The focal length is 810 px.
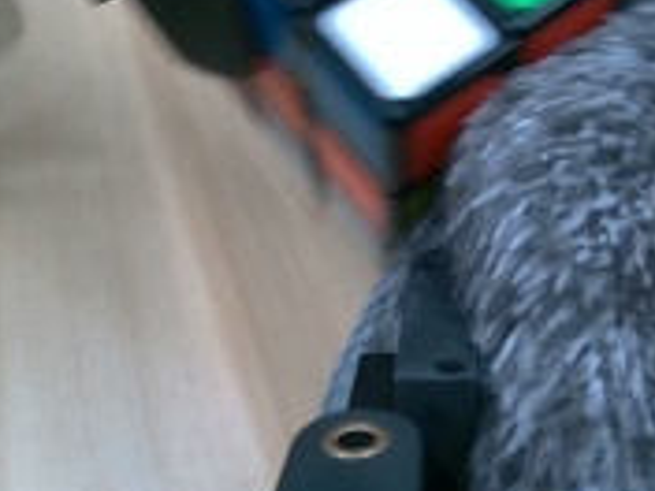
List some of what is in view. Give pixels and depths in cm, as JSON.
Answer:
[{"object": "fuzzy grey cloth", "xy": [653, 265], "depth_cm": 7.5}]

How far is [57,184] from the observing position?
31.7 cm

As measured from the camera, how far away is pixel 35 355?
25.8cm

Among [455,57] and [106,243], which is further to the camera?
[106,243]

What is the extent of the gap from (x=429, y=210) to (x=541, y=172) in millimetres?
20

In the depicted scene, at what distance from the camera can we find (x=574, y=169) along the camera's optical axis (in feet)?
0.26

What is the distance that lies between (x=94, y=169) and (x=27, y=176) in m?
0.02

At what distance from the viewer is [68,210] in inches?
12.02

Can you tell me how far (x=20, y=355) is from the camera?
258 mm

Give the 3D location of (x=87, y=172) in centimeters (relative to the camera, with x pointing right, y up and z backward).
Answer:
(-8.7, 2.7, -32.0)

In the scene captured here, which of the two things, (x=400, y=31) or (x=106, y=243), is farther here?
(x=106, y=243)

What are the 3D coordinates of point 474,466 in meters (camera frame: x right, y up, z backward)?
(0.013, -0.020, -0.072)

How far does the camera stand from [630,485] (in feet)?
0.21

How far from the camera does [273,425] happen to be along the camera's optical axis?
0.23m

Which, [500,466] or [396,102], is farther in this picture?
[396,102]

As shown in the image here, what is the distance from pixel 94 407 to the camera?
0.24 m

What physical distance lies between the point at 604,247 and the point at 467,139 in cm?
2.3

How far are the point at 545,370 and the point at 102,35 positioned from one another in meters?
0.36
